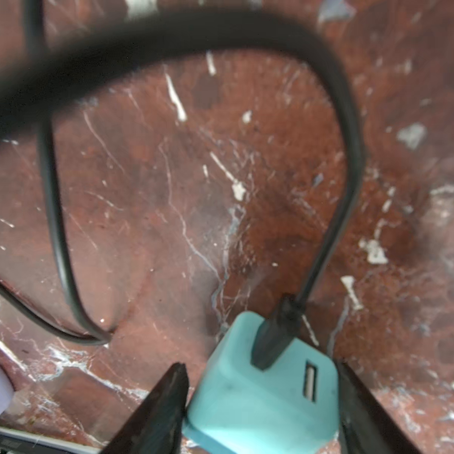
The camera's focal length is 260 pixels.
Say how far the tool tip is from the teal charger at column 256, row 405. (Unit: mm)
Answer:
21
